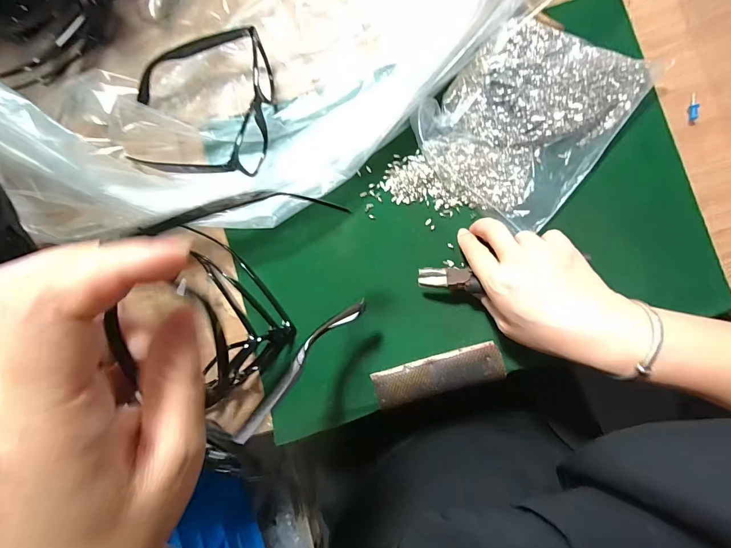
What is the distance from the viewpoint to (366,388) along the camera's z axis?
12.83 inches

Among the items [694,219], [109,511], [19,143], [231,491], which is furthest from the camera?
[231,491]

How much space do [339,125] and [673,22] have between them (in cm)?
31.6

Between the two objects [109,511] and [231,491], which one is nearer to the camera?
[109,511]

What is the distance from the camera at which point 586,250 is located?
0.316 meters

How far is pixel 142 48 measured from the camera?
37.8cm

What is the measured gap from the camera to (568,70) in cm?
29.9

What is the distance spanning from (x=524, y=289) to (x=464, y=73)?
0.658ft

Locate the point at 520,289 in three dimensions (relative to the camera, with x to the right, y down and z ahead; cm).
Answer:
(11.1, 1.1, 24.8)

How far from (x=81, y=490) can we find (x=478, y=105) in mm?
350

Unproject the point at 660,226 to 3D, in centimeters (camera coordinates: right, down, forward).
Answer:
(26.1, -4.2, 30.7)

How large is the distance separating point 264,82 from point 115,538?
375 mm

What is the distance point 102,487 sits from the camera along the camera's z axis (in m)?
0.098

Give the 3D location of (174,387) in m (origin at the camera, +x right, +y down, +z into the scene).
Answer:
(-0.065, 0.039, 0.119)

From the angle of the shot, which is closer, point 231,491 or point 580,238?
point 580,238

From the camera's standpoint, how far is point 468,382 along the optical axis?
31.4cm

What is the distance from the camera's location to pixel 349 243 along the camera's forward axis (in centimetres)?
33.9

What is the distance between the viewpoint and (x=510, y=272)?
25.6cm

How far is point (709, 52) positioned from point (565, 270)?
263 mm

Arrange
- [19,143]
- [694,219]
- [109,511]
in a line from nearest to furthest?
[109,511] → [19,143] → [694,219]

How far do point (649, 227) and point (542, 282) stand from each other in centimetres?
14.8

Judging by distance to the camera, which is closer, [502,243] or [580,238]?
[502,243]

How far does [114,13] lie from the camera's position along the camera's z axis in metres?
0.382
